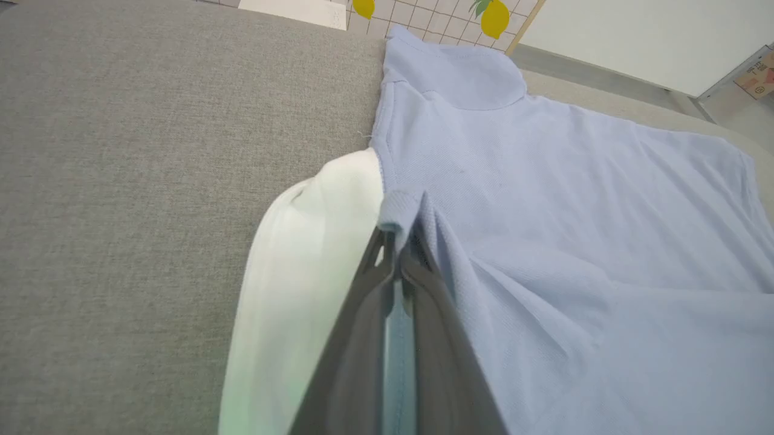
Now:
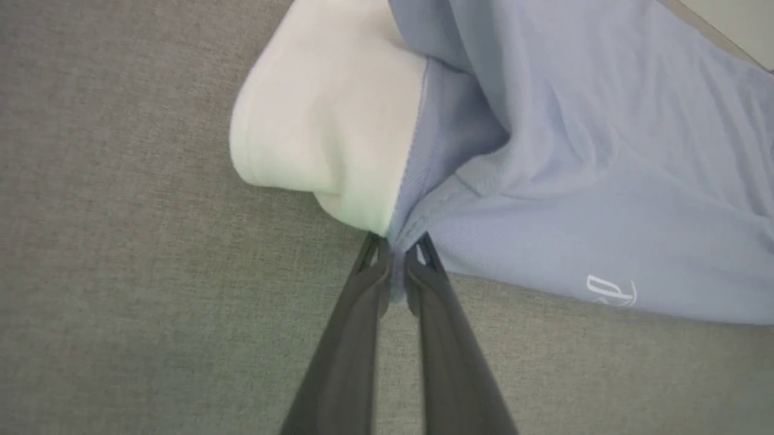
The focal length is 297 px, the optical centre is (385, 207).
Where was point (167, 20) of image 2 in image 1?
[119, 309]
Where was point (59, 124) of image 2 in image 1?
out of view
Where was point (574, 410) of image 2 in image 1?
out of view
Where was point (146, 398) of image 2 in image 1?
out of view
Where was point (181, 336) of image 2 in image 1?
out of view
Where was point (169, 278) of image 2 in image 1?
out of view
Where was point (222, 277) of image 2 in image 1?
out of view
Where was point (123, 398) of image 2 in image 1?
out of view
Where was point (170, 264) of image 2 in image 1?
out of view
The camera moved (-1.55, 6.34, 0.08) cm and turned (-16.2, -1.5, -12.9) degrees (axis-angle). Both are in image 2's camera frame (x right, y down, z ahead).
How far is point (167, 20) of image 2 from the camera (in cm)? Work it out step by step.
Same point in image 1: (119, 309)
Lens distortion: too large to triangulate
Estimated depth ≈ 12.3 cm
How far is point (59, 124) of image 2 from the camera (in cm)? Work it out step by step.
Same point in image 1: out of view, so can't triangulate
Estimated depth ≈ 10.8 cm
